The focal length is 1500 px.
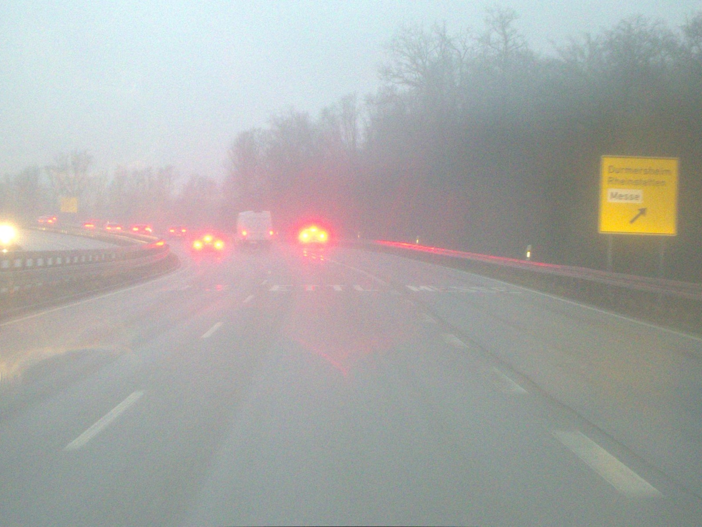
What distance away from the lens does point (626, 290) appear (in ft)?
143

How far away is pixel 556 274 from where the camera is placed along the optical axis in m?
44.1

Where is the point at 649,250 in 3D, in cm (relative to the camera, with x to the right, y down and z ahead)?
(863, -38, 4357)

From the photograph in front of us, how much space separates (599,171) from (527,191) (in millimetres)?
2164

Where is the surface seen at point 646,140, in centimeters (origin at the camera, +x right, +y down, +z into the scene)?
(853, -352, 4352)

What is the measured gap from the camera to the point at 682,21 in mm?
42968

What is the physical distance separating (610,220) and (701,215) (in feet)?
8.45

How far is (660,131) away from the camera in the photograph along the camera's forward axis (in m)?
43.4

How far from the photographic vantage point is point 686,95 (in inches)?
1702

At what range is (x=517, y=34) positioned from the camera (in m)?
43.6

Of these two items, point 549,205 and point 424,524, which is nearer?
point 424,524

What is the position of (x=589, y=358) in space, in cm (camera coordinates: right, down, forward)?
(694, 274, 4376)

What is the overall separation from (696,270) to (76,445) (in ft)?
114

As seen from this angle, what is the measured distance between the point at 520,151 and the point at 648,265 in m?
4.95

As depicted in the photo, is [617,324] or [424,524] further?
[617,324]

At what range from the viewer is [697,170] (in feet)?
142

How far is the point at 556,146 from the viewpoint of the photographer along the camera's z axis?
43.8 m

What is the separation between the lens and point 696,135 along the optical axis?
142 feet

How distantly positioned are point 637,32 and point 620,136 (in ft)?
9.78

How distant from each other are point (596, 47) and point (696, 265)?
270 inches

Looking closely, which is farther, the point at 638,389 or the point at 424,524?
the point at 638,389
